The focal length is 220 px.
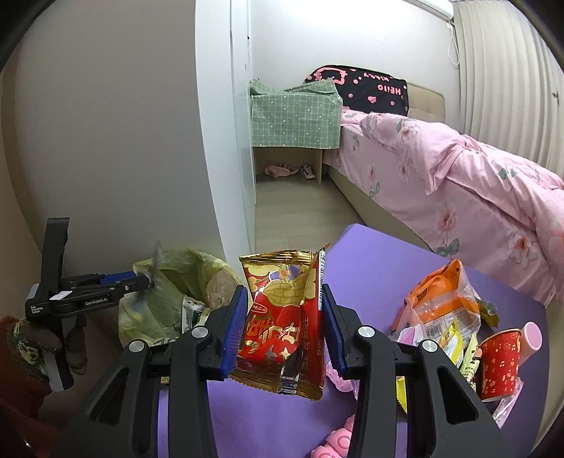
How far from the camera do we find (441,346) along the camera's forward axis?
0.170 meters

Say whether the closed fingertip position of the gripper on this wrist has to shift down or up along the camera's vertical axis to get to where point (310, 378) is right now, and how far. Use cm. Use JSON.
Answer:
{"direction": "down", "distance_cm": 3.3}

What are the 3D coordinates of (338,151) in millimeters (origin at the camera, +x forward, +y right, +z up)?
(1572, 433, 668)

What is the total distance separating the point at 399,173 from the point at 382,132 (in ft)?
0.672

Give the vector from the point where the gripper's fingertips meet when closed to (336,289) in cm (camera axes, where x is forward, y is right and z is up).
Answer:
(19.2, 8.2, -4.3)

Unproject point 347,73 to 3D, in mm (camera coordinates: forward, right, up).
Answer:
(1510, 586, 1494)

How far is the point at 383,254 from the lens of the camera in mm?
374

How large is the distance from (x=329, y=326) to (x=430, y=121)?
258.5 cm

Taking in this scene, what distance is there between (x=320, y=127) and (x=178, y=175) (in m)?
1.476

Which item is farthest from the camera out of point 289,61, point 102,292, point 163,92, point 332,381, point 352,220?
point 289,61

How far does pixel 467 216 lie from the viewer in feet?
1.564

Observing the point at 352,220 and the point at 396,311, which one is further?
the point at 352,220

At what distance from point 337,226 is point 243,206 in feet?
2.383

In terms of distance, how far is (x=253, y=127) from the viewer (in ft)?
4.961

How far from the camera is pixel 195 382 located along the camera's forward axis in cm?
5.0

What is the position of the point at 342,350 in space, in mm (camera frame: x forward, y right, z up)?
(69, 22, -41)

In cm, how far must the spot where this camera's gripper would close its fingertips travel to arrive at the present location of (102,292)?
18.8

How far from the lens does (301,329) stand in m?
0.100

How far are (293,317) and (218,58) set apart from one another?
48.4 cm

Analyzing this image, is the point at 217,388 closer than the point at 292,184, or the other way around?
the point at 217,388

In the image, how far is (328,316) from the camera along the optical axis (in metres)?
0.089

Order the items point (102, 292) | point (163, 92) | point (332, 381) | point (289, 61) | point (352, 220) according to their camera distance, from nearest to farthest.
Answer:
point (102, 292) → point (332, 381) → point (163, 92) → point (352, 220) → point (289, 61)

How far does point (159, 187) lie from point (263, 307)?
304 millimetres

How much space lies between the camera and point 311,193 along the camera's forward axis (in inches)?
67.86

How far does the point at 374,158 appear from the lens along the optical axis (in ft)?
3.443

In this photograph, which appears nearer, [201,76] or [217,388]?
[217,388]

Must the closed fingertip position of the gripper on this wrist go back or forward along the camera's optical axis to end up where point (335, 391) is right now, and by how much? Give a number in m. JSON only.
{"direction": "forward", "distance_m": 0.064}
